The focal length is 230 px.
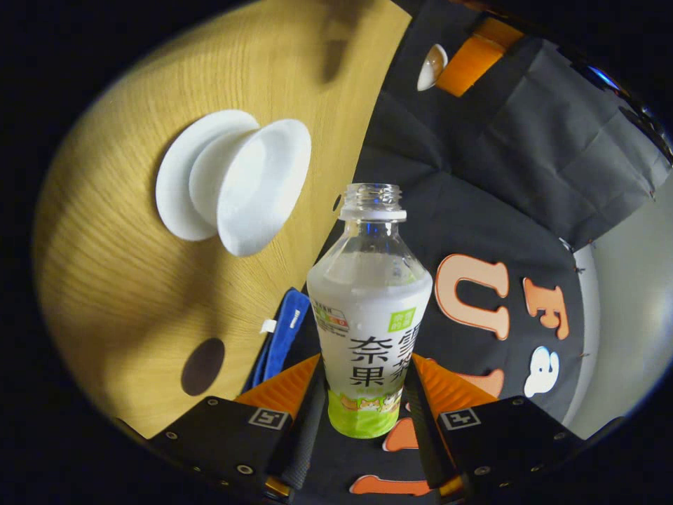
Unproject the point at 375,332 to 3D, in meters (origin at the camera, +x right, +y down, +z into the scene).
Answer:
(0.015, 0.035, 0.082)

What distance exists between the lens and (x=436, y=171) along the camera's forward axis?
0.815m

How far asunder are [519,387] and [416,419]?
31.11 inches

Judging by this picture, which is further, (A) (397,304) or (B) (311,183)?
(B) (311,183)

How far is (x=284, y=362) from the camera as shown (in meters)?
0.493

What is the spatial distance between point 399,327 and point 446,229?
2.381 ft

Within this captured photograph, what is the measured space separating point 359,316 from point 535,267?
1070 millimetres

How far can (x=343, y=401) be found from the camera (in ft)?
0.345

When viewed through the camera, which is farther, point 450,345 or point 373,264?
point 450,345

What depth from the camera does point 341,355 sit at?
0.303 ft

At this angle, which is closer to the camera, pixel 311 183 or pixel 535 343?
pixel 311 183

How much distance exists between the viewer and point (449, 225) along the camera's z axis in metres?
0.718

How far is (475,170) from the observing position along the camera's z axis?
0.757 metres

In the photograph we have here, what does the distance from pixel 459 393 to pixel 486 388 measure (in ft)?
2.078

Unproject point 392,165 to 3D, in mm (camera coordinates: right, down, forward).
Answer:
(200, -370, 768)

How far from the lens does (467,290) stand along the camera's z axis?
60.0 centimetres

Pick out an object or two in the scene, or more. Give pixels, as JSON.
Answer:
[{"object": "water bottle", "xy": [368, 315]}, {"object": "coaster", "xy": [202, 366]}]

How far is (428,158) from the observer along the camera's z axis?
0.772 metres
